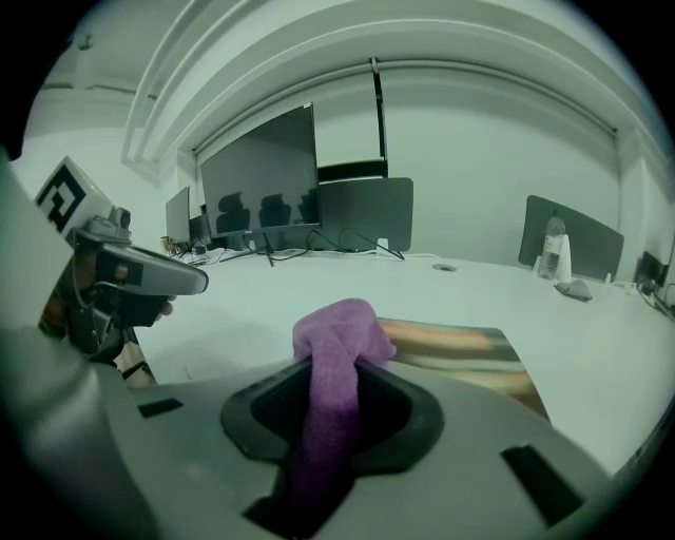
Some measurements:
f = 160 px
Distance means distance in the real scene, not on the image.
I'm wondering how far the spot at pixel [292, 307] is from the spot at pixel [264, 308]. Tell me briefly.
Somewhere around 50 mm.
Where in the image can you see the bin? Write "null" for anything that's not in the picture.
null
From the spot at pixel [339, 153], how far is the spot at pixel [251, 290]? Tell me briefly.
792 mm or so.
